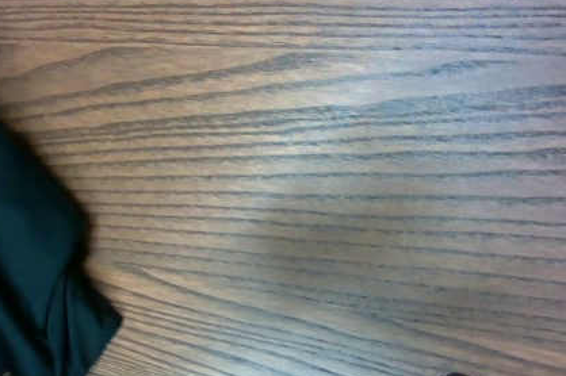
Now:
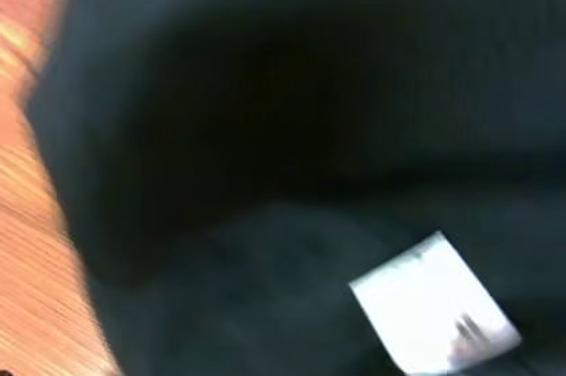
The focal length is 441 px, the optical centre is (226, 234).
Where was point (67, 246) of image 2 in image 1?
out of view
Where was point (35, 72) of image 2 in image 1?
out of view
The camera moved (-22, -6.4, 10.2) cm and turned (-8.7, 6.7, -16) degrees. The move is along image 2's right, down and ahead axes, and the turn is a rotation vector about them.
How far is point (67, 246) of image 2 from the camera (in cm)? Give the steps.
In image 1: out of view, so can't triangulate
Depth ≈ 19.5 cm
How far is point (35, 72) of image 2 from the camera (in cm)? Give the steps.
In image 1: out of view, so can't triangulate
Depth ≈ 18.1 cm
